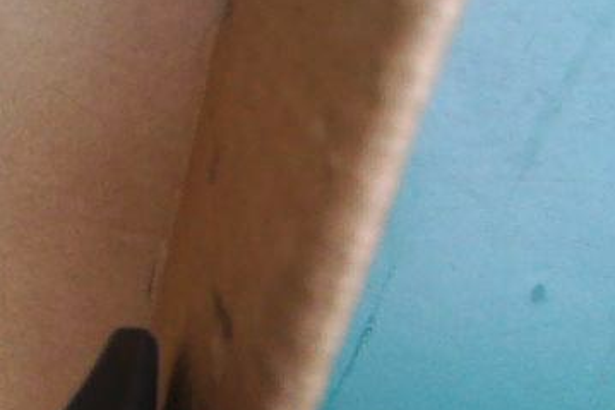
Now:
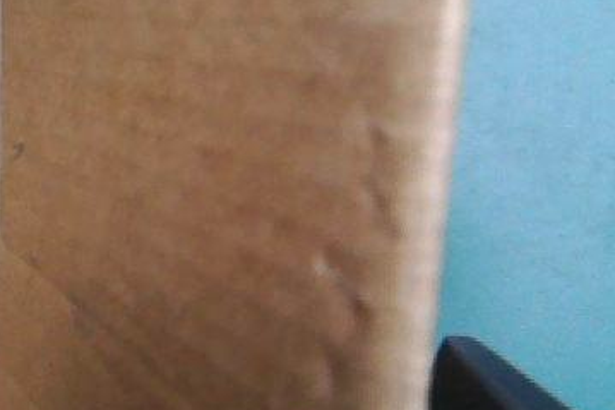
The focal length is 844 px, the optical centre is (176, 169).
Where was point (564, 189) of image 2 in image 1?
[494, 115]
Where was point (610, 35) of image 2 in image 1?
out of view
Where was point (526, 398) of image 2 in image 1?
on the gripper
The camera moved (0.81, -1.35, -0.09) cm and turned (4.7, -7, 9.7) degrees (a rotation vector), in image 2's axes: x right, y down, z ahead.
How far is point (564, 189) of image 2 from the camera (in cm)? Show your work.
Same point in image 1: (494, 115)
Lens distortion: small
Without the rotation = (494, 115) rotated by (-4.7, 7, -9.7) degrees = (607, 119)
Parallax in y = 119 − 189 = -70 px
Pixels from centre = 119 − 169 = -50 px
Depth = (focal length × move down − pixels from centre × move ahead) ÷ parallax = (844 × (-1.35) − (-50) × (-0.09)) ÷ (-70) = (-1139.4 − 4.5) ÷ (-70) = -1143.9 ÷ (-70) = 16.3 cm
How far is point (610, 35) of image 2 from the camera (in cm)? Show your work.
Same point in image 1: out of view, so can't triangulate
Depth by eye ≈ 16.2 cm
